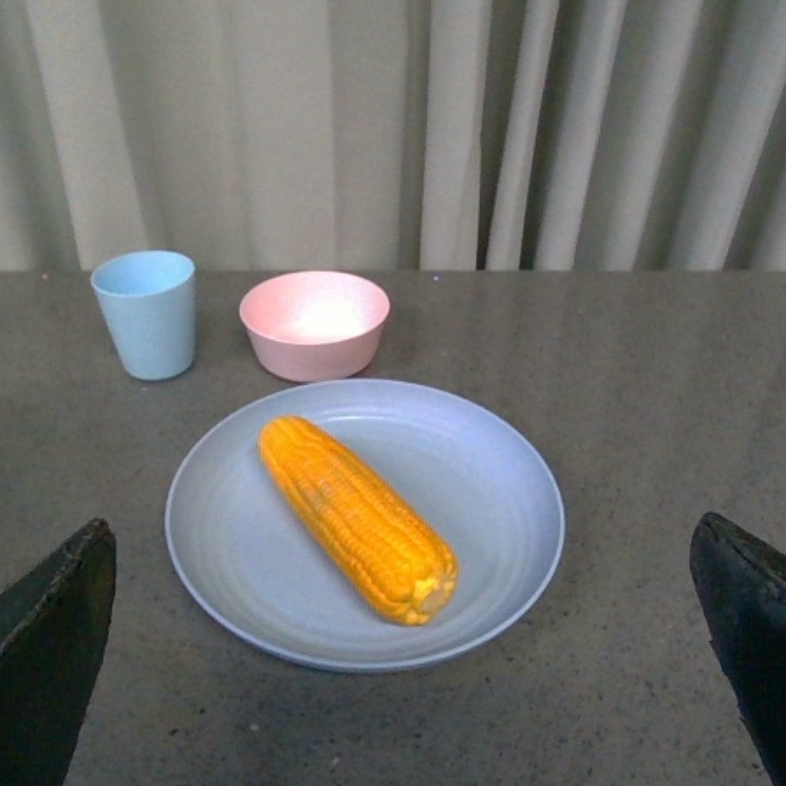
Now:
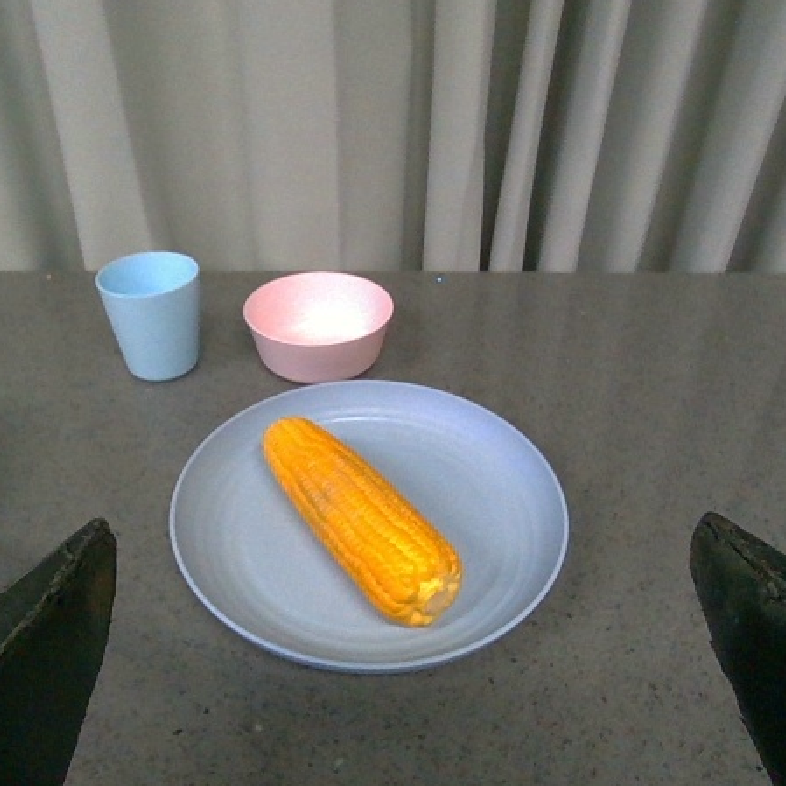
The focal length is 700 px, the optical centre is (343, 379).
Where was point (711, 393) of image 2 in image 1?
[708, 390]
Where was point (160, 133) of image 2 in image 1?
[156, 133]
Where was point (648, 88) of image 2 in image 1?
[644, 86]
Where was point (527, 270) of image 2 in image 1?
[524, 268]
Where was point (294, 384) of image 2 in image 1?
[291, 383]
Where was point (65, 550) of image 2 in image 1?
on the gripper
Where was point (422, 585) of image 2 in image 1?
[418, 584]
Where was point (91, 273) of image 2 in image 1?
[87, 273]
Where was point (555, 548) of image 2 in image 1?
[552, 547]
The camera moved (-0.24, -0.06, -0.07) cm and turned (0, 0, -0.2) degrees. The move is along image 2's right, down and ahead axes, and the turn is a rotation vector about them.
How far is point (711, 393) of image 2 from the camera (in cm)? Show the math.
In image 1: (708, 390)
Lens distortion: small
Corrected for the turn = (708, 390) rotated by (0, 0, 0.2) degrees = (708, 391)
Parallax in x = 708 - 711 = -3 px, too small to triangulate
Depth by eye ≈ 54.6 cm
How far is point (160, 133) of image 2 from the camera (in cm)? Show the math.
In image 1: (156, 133)
Lens distortion: small
Corrected for the turn = (156, 133) rotated by (0, 0, 0.2) degrees = (157, 132)
Parallax in x = 157 - 160 = -3 px, too small to triangulate
Depth by eye ≈ 67.2 cm
